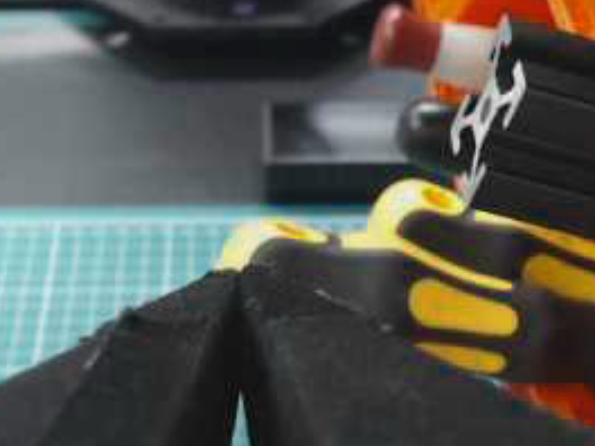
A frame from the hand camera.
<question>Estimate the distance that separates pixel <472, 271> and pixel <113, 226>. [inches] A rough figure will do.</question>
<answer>13</answer>
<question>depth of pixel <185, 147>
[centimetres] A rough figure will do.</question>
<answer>68</answer>
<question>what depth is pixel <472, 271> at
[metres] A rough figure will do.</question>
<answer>0.31</answer>
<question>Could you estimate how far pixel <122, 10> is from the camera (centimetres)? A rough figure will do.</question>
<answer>74</answer>
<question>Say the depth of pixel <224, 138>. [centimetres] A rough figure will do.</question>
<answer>69</answer>
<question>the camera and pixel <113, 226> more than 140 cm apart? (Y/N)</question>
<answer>N</answer>
